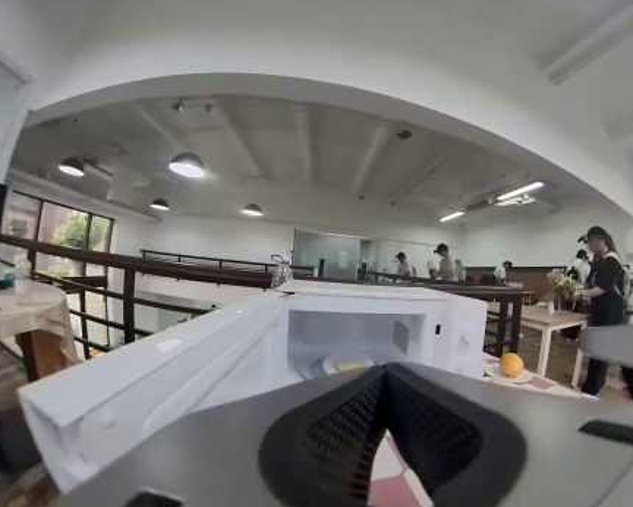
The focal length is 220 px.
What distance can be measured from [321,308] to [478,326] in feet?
1.086

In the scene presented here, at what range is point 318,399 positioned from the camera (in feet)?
0.241

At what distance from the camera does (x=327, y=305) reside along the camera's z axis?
39.9 centimetres

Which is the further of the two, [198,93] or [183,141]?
[183,141]

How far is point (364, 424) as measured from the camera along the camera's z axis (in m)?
0.080

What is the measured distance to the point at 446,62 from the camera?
46.21 inches

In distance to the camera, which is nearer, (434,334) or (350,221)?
(434,334)

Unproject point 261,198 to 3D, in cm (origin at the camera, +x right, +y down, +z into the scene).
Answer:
(-124.5, -121.3, 499.9)

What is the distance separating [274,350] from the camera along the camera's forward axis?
0.352m

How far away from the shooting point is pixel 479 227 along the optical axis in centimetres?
434.2

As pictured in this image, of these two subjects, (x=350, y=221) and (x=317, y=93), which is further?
(x=350, y=221)

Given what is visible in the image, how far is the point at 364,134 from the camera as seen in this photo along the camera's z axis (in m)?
3.152

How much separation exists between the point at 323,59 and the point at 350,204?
3.853 metres

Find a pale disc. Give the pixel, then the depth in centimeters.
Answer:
(331,367), 48.8 centimeters

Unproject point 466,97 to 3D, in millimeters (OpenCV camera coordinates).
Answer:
(1004, -1164, 1158)

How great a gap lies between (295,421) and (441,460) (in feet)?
0.182

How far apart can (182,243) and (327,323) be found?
5.342 m

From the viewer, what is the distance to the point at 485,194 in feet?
12.860
